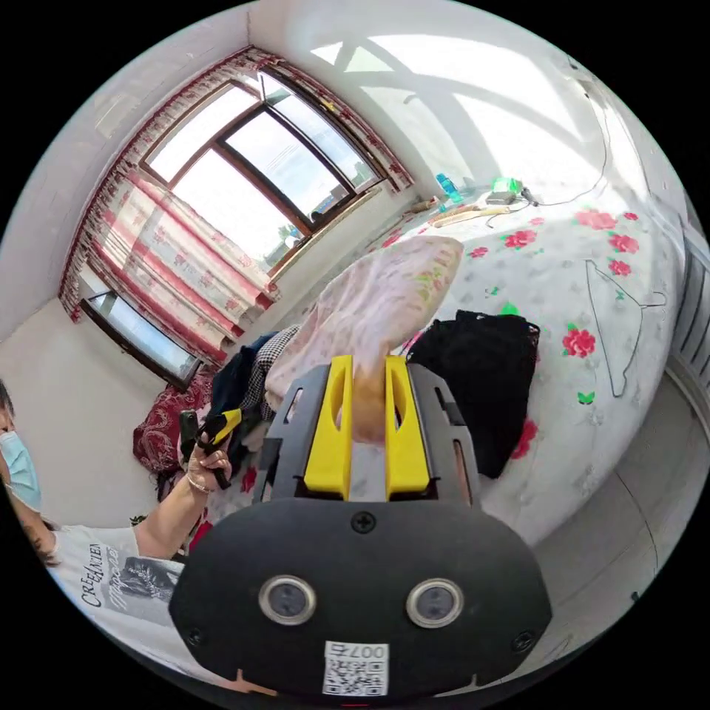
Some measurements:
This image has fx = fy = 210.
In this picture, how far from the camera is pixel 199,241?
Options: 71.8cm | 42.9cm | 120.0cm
120.0cm
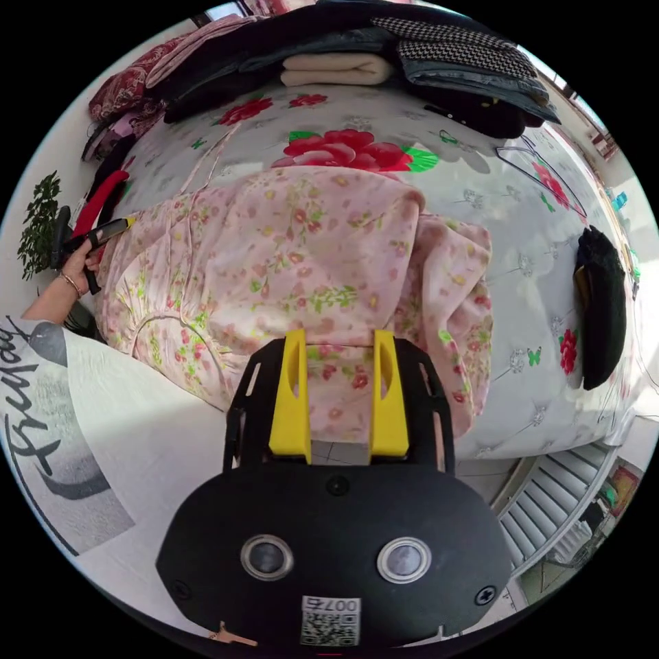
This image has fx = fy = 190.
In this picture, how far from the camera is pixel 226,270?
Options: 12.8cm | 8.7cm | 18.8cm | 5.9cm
18.8cm
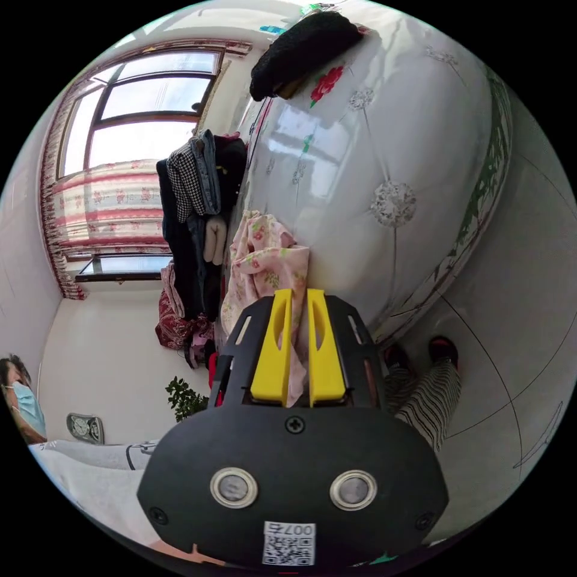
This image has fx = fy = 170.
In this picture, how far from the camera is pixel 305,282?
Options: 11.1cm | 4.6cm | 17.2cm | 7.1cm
17.2cm
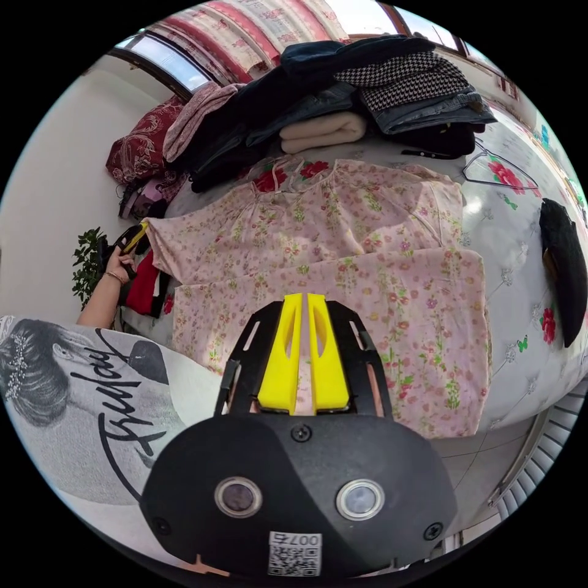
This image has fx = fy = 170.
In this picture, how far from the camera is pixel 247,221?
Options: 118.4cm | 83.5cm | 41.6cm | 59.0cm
41.6cm
